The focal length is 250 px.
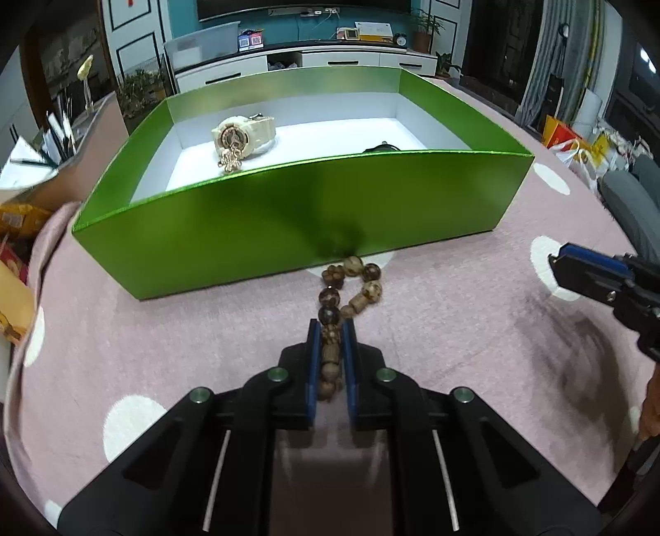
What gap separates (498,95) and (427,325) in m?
2.830

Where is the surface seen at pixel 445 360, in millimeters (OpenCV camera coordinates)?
(62, 54, 120)

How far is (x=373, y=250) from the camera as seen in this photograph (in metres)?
0.154

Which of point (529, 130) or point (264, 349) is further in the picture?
point (529, 130)

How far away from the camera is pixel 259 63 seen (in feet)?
3.996

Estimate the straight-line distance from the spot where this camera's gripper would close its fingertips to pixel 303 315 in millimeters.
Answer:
16

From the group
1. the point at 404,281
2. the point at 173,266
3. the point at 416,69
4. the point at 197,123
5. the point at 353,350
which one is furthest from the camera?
the point at 416,69

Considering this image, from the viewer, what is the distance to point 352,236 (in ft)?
0.450

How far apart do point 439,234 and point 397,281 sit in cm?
4.5

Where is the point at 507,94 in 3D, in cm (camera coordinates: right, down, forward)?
(179.5, -169.4, 166.4)

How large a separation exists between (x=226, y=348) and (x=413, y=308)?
107 mm

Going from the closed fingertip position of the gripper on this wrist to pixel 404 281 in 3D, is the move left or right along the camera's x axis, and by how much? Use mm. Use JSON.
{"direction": "right", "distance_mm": 45}

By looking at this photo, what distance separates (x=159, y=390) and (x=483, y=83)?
309.7 centimetres

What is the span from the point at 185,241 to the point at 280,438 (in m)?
0.105

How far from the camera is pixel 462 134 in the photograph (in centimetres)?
17.8

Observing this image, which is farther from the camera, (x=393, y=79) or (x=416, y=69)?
(x=416, y=69)

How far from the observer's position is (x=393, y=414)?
6.2cm

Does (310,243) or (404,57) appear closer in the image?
(310,243)

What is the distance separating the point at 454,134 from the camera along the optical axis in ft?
0.616

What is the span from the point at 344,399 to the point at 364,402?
0.046m

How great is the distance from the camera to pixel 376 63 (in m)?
1.464

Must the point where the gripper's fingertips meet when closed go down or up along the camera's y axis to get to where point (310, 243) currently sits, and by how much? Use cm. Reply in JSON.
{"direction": "up", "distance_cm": 4.4}

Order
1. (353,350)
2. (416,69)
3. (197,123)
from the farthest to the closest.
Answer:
1. (416,69)
2. (197,123)
3. (353,350)

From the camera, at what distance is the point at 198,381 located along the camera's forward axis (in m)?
0.111

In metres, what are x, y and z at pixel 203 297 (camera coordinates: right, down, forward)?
(-0.077, 0.022, 0.141)

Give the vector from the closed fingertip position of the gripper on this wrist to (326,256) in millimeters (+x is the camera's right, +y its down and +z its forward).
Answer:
(-2, -38, 16)

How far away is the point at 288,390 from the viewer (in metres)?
0.074
